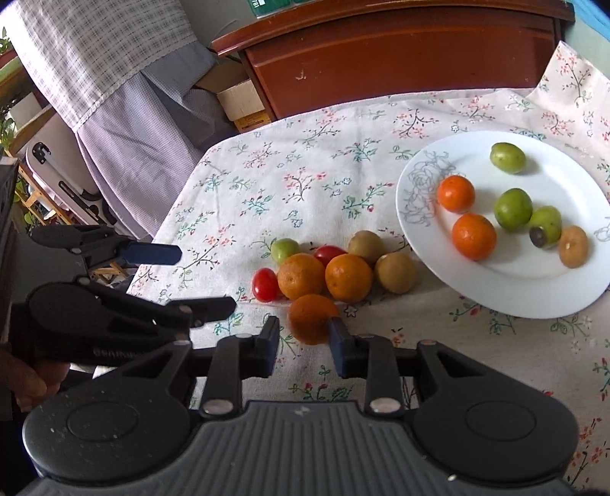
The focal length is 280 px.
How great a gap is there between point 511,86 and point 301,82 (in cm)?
30.1

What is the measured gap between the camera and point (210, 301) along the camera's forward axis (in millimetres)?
183

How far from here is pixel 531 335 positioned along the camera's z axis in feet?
0.42

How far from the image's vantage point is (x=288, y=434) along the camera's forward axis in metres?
0.05

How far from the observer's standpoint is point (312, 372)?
17.3cm

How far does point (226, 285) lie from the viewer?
24.8 cm

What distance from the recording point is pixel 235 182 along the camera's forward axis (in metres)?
0.35

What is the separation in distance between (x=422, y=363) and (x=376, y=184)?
211 millimetres

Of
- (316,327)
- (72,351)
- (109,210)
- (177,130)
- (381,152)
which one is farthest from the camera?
(109,210)

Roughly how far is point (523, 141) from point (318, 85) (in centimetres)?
27.2

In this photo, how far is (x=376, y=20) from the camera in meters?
0.24

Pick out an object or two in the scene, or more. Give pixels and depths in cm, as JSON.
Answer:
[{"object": "white plate", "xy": [534, 294], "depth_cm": 13.5}]

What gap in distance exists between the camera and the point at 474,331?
0.15 metres

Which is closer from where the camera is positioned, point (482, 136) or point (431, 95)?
point (482, 136)

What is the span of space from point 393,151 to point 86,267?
299mm

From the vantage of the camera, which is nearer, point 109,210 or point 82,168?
point 82,168

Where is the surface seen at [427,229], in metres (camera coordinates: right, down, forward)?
(0.093, -0.020, 0.194)

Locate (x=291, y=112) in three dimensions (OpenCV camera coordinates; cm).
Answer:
(-1.4, -21.4, 38.4)
